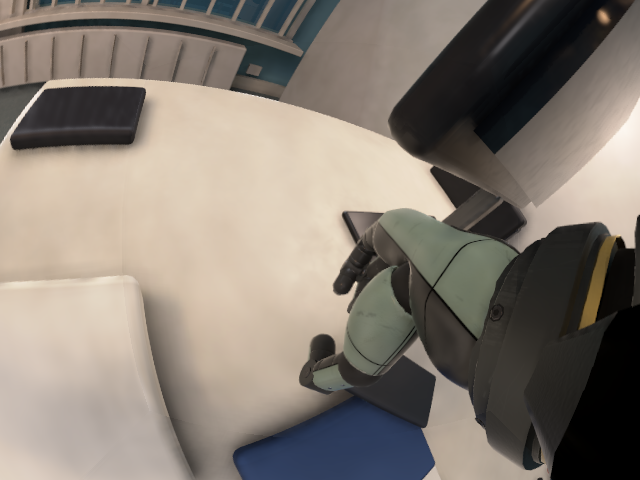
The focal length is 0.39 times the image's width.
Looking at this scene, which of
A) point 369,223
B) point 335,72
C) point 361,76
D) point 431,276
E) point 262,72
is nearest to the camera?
point 431,276

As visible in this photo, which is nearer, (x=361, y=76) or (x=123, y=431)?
(x=123, y=431)

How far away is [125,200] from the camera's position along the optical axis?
0.811 ft

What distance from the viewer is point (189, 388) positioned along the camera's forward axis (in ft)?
0.610

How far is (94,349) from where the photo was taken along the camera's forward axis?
4.83 inches

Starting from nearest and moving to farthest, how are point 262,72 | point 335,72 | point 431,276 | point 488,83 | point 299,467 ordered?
point 431,276 → point 488,83 → point 299,467 → point 335,72 → point 262,72

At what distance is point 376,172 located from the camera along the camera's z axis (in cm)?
64.0

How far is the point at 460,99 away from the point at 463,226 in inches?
13.46

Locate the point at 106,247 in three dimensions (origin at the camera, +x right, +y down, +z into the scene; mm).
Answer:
(-234, 8, 208)

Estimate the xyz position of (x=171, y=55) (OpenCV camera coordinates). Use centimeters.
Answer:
(-113.2, -140.6, 132.6)

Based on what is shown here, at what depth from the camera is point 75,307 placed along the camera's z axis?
0.128 m

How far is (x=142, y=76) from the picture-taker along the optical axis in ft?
4.401

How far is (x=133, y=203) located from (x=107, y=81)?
0.371 m

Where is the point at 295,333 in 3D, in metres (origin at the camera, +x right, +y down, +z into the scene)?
(-0.028, 0.109, 0.279)

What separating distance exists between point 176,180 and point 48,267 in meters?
0.208

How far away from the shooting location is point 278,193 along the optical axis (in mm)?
398

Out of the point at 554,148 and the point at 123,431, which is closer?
the point at 123,431

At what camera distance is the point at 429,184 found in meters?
0.841

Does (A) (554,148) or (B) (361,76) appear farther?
(B) (361,76)

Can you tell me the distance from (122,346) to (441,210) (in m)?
0.846

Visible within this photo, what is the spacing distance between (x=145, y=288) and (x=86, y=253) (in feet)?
0.274

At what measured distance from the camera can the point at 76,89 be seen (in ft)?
0.778

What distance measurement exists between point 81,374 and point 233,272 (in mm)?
200
